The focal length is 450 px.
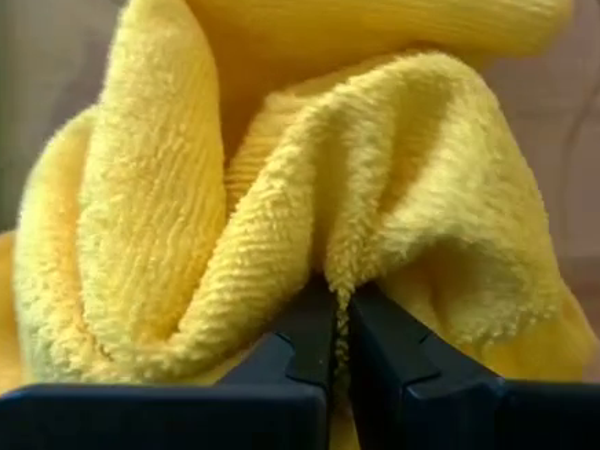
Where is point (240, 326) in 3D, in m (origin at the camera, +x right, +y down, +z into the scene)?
(-0.012, 0.020, 0.088)

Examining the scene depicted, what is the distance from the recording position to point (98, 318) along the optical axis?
89 millimetres

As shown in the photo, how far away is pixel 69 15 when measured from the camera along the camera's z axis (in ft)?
0.665

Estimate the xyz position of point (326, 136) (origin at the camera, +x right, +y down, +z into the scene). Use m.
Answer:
(0.006, -0.020, 0.099)

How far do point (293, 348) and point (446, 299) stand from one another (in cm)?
5.3

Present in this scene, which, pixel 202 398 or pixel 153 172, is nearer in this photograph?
pixel 202 398

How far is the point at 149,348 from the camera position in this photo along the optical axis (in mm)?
87

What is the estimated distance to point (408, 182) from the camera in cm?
10.3

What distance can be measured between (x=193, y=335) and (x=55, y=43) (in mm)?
181

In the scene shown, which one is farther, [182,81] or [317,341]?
[182,81]

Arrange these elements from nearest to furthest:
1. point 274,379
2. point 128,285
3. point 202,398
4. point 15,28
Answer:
point 202,398, point 274,379, point 128,285, point 15,28

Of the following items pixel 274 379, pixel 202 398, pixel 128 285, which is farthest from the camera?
pixel 128 285

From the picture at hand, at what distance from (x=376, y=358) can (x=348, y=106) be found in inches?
2.17

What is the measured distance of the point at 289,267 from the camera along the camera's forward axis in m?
0.093

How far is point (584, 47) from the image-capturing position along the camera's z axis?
0.217 m

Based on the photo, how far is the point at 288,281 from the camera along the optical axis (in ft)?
0.305

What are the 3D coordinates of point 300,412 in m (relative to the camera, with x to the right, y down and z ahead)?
(0.000, 0.014, 0.035)

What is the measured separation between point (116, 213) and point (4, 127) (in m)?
0.151

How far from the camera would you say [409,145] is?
4.15 inches

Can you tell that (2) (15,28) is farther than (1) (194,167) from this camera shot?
Yes

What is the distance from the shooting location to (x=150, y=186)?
97 mm

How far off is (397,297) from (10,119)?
0.197 metres

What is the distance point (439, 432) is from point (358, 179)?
0.193 feet
